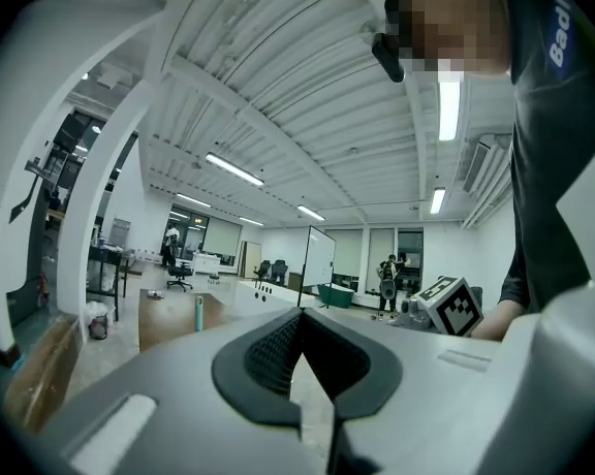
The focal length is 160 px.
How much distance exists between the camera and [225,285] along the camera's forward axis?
4.618 meters

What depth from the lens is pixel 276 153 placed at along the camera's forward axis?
2.470m

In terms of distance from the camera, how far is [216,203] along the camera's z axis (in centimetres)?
487.2

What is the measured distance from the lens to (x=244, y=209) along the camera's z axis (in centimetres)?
529.1

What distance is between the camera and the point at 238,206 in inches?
204.26

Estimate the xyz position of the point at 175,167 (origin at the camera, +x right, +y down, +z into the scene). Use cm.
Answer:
(-308.3, -172.1, 311.2)

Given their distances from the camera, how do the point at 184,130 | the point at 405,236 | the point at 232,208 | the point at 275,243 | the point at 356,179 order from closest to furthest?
the point at 184,130
the point at 356,179
the point at 405,236
the point at 232,208
the point at 275,243

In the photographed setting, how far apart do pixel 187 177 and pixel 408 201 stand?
5.704m

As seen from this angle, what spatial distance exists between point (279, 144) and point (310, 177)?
4.014 feet

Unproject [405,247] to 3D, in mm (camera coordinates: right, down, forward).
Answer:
(3194, 315, 4070)

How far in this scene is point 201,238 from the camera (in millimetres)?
5315

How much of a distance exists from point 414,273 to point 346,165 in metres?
3.663

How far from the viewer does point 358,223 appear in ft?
15.969

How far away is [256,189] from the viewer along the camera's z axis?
3799mm

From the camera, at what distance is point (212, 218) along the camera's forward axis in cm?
521.2

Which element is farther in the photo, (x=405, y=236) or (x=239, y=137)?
(x=405, y=236)

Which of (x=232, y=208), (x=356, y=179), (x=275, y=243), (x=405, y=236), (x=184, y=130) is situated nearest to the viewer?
(x=184, y=130)

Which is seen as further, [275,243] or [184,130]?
[275,243]

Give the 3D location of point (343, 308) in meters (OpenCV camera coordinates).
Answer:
(1.318, 2.055, 4.198)

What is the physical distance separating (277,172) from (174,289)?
3505 millimetres

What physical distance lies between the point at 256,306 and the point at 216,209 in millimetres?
3978

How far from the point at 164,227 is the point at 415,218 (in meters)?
8.506

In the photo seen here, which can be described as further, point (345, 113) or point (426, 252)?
point (426, 252)
